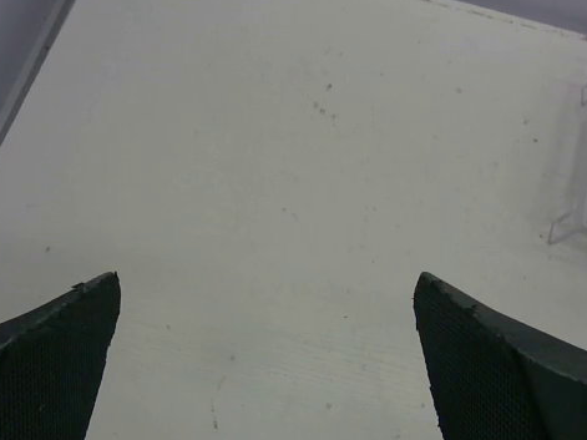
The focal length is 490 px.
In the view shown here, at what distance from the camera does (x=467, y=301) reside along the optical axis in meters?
0.116

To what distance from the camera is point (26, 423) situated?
0.326ft

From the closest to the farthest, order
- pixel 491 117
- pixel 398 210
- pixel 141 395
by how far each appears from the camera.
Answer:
pixel 141 395 → pixel 398 210 → pixel 491 117

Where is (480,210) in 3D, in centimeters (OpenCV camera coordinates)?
(20.2, -1.1, 52.8)

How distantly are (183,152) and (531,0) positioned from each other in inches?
20.88

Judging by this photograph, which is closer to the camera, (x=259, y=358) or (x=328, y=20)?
(x=259, y=358)

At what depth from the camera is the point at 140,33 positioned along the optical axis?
0.556 metres

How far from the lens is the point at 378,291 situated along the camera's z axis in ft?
1.535

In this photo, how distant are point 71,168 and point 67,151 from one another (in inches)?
0.83

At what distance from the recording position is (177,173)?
487mm

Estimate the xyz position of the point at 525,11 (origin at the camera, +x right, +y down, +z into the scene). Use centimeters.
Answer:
(32.8, -29.5, 69.0)

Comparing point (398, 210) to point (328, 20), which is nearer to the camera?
point (398, 210)

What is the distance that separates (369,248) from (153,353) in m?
0.225

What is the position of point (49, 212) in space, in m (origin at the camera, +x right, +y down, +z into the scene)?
(-0.228, -0.007, 0.449)

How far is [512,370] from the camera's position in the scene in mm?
80

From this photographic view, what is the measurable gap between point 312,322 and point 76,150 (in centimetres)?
28.7

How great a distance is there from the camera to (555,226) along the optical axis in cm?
53.4

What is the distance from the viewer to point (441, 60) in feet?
2.013

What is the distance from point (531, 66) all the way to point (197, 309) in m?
0.528

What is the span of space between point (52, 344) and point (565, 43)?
75.3 centimetres

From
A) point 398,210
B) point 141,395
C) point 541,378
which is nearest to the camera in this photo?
point 541,378

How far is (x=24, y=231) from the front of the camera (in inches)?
17.24

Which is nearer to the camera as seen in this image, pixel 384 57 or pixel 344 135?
pixel 344 135
